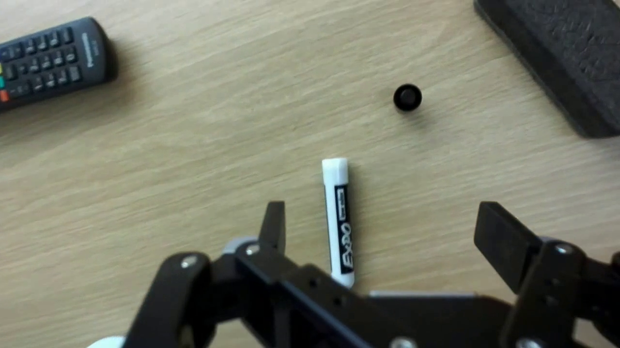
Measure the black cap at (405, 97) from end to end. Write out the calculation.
Actual span ~ 1.9 cm
Endpoints: (393, 97), (421, 97)
Apparent span = 421 - 393 = 28 px
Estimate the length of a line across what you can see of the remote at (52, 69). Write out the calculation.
Actual span ~ 5.1 cm
Endpoints: (42, 31), (60, 94)
Apparent span = sqrt((60 - 42)**2 + (94 - 31)**2) = 66 px
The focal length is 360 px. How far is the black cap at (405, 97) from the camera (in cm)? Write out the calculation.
Depth = focal length * actual span / apparent span = 360 * 1.9 / 28 = 24.4 cm
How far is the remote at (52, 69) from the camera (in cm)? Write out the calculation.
Depth = focal length * actual span / apparent span = 360 * 5.1 / 66 = 27.8 cm
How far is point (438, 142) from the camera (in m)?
0.258
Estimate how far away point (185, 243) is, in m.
0.292
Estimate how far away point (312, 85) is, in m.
0.271
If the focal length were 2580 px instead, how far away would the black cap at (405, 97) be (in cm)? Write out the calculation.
Depth = focal length * actual span / apparent span = 2580 * 1.9 / 28 = 175.1 cm
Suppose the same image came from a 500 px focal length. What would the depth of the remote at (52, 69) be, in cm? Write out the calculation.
Depth = focal length * actual span / apparent span = 500 * 5.1 / 66 = 38.6 cm
